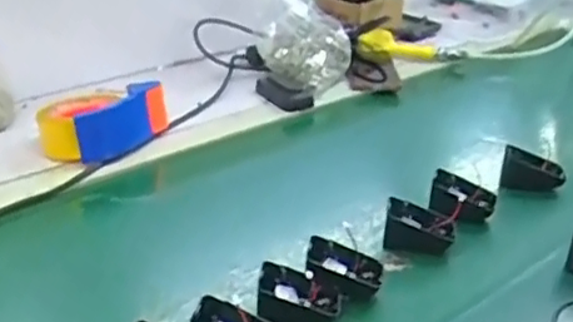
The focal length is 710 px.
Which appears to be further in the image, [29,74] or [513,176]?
[29,74]

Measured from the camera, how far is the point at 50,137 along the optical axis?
81.2 centimetres

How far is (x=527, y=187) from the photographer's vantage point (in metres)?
0.82

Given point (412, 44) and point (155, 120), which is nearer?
point (155, 120)

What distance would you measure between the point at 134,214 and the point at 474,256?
36.9cm

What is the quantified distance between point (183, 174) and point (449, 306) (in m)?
0.42

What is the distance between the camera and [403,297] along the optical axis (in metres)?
0.62

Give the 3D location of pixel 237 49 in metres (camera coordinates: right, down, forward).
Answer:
(-0.084, -0.188, 1.188)

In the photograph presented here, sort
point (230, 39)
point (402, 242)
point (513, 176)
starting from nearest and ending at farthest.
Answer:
point (402, 242) → point (513, 176) → point (230, 39)

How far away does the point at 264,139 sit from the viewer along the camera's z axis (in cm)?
97.9

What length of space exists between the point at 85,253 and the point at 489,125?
85.4 centimetres

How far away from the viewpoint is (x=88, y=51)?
4.895 feet

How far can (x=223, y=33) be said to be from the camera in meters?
1.19

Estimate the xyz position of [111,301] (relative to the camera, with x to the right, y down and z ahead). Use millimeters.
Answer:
(-216, 173, 860)

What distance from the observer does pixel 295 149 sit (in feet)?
3.48

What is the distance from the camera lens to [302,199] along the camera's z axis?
45.98 inches

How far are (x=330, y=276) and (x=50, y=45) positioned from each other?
1.14 m

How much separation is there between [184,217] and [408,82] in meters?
0.46

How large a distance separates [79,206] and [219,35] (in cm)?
52.2

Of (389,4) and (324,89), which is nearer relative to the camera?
(324,89)

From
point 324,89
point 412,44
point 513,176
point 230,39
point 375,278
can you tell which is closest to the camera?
point 375,278

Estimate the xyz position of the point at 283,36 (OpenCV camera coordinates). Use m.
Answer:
(-0.005, -0.194, 1.107)

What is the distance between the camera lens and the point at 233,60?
1.16m
